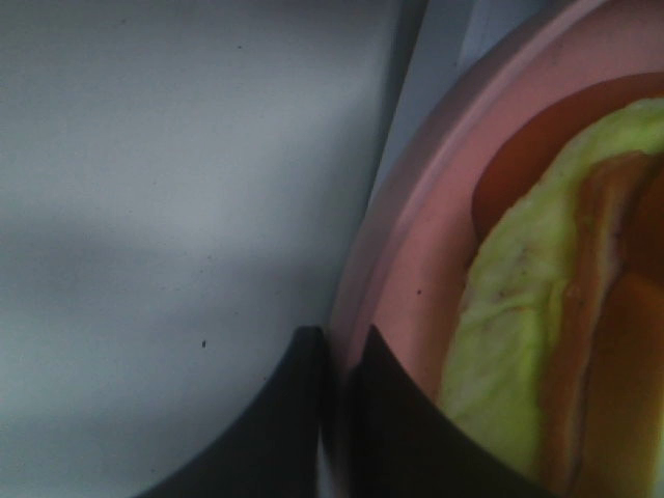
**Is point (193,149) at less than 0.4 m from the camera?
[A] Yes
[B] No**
A

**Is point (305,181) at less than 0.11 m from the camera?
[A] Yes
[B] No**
B

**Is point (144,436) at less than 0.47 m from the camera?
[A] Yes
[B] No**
A

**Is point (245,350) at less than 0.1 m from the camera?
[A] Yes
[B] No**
B

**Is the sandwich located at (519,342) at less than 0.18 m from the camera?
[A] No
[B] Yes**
B

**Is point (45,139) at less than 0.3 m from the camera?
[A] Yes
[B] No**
A

